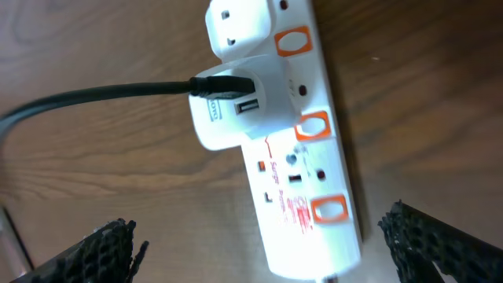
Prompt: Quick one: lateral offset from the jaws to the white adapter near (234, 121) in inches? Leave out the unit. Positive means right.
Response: -0.3

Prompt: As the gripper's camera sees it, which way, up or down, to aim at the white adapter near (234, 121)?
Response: up

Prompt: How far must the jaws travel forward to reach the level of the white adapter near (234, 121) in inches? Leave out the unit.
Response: 2.6

